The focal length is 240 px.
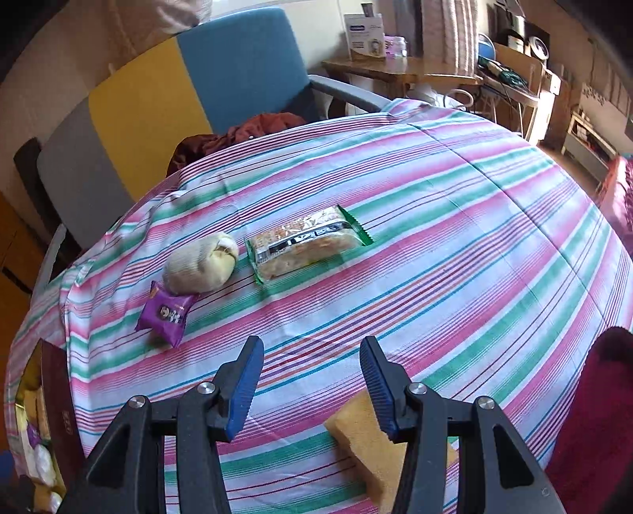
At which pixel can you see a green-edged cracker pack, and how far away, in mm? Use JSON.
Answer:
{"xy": [305, 241], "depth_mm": 207}

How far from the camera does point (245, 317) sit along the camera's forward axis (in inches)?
8.16

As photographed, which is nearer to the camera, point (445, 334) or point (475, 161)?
point (445, 334)

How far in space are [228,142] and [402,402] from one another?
533 mm

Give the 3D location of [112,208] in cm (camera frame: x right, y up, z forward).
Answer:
(-74.5, 25.3, 66.3)

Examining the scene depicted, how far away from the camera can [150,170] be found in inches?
25.51

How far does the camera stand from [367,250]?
0.223 metres

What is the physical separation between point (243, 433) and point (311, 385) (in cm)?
6.6

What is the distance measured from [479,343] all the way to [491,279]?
66mm

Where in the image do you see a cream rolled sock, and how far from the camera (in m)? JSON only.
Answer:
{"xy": [202, 265], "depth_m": 0.199}

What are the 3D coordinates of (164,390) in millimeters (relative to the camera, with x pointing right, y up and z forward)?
(-135, -105, 176)

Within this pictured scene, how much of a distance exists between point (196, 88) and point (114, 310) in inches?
28.11

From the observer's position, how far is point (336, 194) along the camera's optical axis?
27.1 centimetres

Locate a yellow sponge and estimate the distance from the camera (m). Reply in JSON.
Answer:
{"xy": [368, 447], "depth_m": 0.091}

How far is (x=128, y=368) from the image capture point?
0.191 metres

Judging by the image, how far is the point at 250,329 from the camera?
7.86 inches

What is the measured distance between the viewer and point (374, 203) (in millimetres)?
254

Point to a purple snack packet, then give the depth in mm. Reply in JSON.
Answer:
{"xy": [166, 312], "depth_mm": 193}

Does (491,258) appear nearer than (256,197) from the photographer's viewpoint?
Yes

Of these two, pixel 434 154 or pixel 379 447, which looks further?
pixel 434 154

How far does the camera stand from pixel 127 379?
18.4 cm
